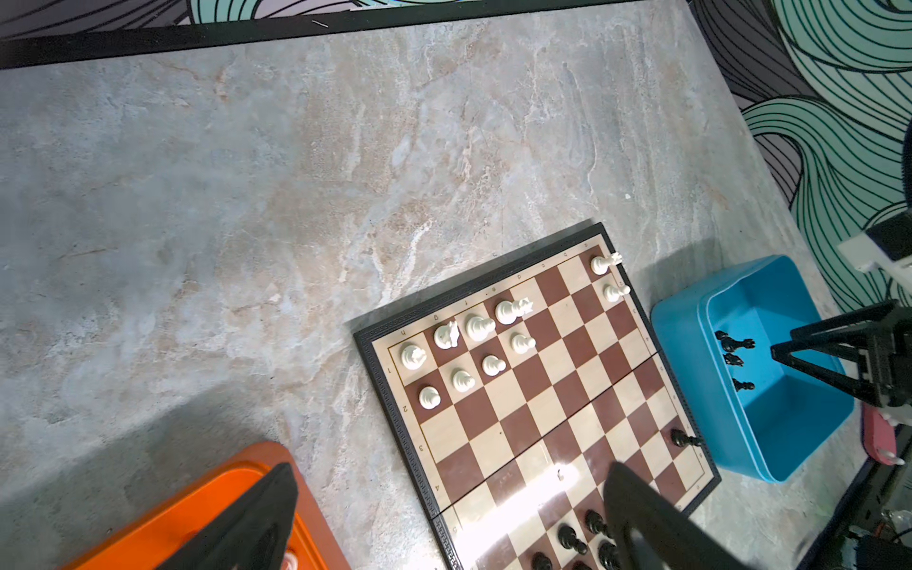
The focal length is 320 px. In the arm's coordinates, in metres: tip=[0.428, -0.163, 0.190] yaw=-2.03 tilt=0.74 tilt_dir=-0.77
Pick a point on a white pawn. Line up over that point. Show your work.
White pawn: pixel (492, 365)
Where the gripper would land: (388, 414)
Error right in the picture ≈ 0.085 m
Error up in the picture ≈ 0.035 m
Picture right, in the arm's axes = (cos(yaw), sin(yaw)) = (cos(-2.03), sin(-2.03)) = (-0.443, -0.896)
Picture up, in the arm's axes = (-sin(yaw), cos(yaw)) = (0.896, -0.443)
Move = error right · picture right + error up · picture up = 0.085 · (-0.443, -0.896) + 0.035 · (0.896, -0.443) = (-0.006, -0.092) m
Goal = tip + move = (0.428, -0.163) + (-0.006, -0.092) = (0.422, -0.255) m
Length of the move = √((-0.006)² + (-0.092)²) = 0.092 m
Lined up already (within 0.02 m)? 0.092 ≥ 0.02, so no
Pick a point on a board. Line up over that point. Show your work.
Board: pixel (511, 454)
Where the gripper would land: (388, 414)
Error right in the picture ≈ 0.105 m
Error up in the picture ≈ -0.034 m
Picture right, in the arm's axes = (cos(yaw), sin(yaw)) = (cos(-2.03), sin(-2.03)) = (-0.443, -0.896)
Picture up, in the arm's axes = (-sin(yaw), cos(yaw)) = (0.896, -0.443)
Move = error right · picture right + error up · picture up = 0.105 · (-0.443, -0.896) + (-0.034) · (0.896, -0.443) = (-0.077, -0.079) m
Goal = tip + move = (0.428, -0.163) + (-0.077, -0.079) = (0.351, -0.242) m
Length of the move = √((-0.077)² + (-0.079)²) = 0.110 m
Lined up already (within 0.02 m)? 0.110 ≥ 0.02, so no
